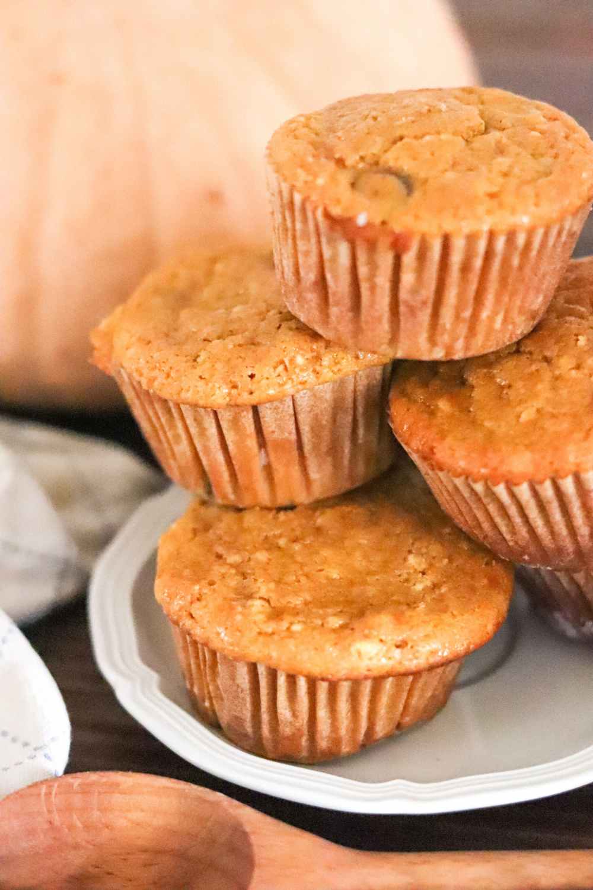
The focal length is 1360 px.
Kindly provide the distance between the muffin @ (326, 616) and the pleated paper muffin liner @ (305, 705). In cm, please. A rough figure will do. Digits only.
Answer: 2
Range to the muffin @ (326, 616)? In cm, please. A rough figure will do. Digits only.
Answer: 26
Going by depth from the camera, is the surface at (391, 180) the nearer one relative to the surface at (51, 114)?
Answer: Yes.
